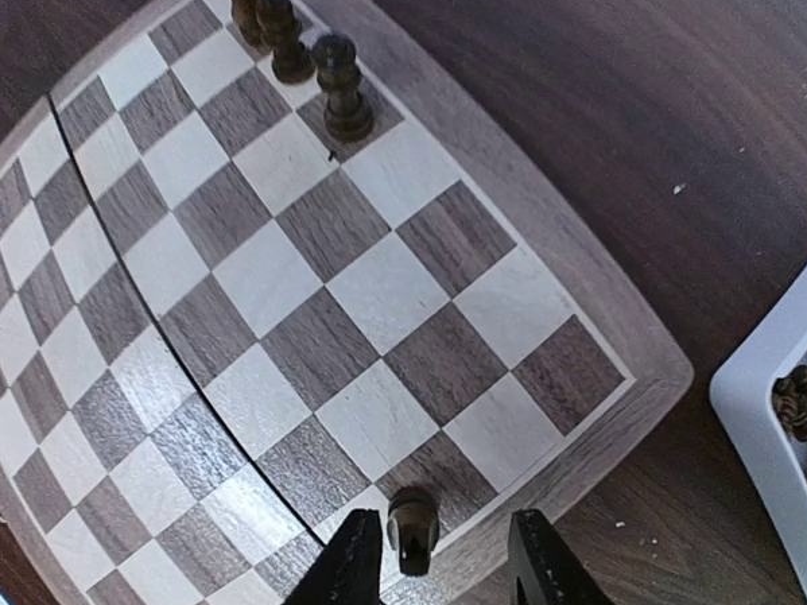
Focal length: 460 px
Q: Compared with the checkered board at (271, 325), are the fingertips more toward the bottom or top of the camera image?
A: The fingertips are closer to the bottom edge than the checkered board at (271, 325).
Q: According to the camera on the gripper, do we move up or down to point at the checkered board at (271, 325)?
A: Go up.
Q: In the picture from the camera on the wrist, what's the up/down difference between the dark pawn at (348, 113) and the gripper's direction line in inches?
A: Looks like 3.3 inches up.
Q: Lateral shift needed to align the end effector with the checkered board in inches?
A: Around 2.3 inches to the left.
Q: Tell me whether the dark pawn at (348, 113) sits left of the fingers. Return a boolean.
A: True
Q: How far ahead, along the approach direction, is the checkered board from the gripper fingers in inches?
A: Close to 2.6 inches.
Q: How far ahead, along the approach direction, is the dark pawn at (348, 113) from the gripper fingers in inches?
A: About 3.6 inches.
